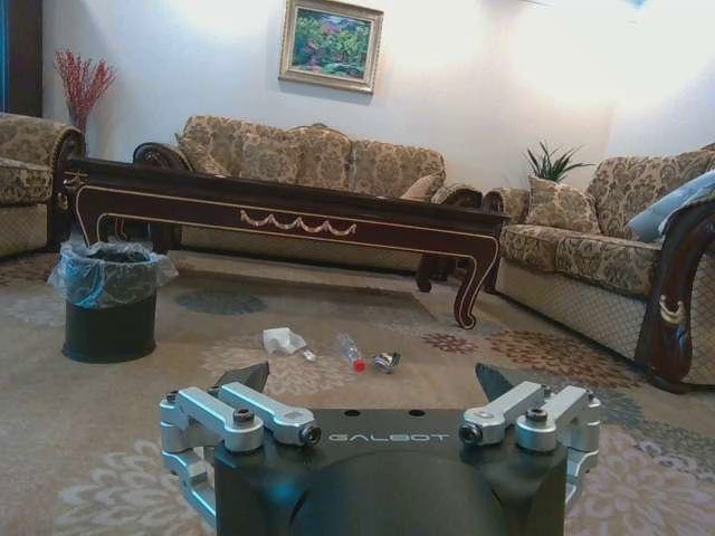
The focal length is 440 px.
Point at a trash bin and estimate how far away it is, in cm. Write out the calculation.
Position in the image: (107, 284)
Endpoints: (112, 243), (112, 362)
Apparent size = 362 - 243 = 119 px
Real size ≈ 31.4 cm
Distance from the camera = focal length * real size / apparent size = 440 * 31.4 / 119 = 116.1 cm
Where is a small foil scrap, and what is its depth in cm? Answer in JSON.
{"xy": [385, 362], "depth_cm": 128.2}
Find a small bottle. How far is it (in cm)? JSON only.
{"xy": [346, 345], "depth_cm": 133.8}
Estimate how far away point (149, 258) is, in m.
1.23
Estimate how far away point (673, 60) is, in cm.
334.3
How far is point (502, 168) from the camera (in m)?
3.90
